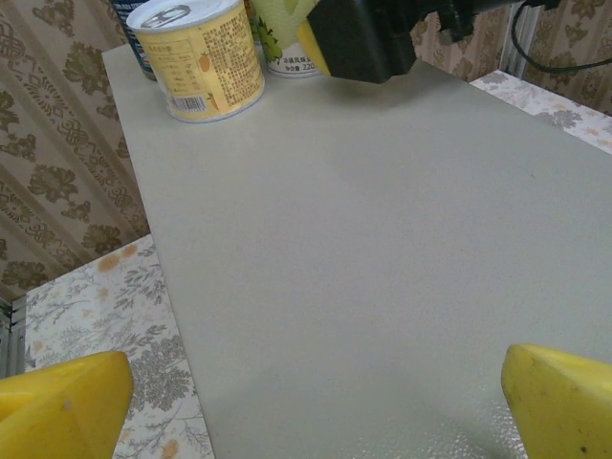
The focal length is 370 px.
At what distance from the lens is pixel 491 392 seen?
0.379ft

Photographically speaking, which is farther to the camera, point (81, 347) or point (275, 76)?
point (81, 347)

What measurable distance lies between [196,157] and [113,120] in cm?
43.6

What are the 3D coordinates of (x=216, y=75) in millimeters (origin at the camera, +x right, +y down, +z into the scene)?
(-59, -98, 235)

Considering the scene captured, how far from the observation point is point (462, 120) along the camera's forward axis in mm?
210

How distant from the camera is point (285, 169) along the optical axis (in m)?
0.206

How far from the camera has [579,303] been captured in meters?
0.129

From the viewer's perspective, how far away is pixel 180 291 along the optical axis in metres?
0.162

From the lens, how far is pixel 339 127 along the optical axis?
224 mm

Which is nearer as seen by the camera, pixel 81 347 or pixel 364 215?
pixel 364 215

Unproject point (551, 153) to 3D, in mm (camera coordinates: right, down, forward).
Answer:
(118, -37, 180)

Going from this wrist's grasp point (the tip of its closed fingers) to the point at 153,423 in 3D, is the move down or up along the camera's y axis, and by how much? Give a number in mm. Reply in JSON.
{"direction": "down", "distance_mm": 212}

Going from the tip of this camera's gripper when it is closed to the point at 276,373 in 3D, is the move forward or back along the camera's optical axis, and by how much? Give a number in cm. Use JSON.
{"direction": "forward", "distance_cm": 3.7}

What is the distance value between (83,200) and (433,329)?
0.662 m

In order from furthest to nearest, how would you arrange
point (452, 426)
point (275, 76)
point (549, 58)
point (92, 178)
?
point (549, 58)
point (92, 178)
point (275, 76)
point (452, 426)

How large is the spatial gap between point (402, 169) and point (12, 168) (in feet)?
1.997

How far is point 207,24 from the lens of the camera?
0.213m

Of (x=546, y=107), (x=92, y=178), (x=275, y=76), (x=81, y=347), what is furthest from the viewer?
(x=546, y=107)

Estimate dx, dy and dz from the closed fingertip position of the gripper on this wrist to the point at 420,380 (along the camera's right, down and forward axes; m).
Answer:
(0.035, 0.015, 0.028)

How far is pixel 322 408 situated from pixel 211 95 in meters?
0.201

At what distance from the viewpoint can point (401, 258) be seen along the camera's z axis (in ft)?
0.507

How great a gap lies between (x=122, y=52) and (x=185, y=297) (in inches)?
12.73

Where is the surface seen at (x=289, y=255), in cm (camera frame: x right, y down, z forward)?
(-0.9, 1.1, 16.5)

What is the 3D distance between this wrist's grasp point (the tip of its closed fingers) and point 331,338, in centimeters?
4.3

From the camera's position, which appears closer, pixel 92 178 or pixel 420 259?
pixel 420 259

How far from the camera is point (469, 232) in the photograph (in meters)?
0.157

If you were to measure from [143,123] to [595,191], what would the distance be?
10.72 inches
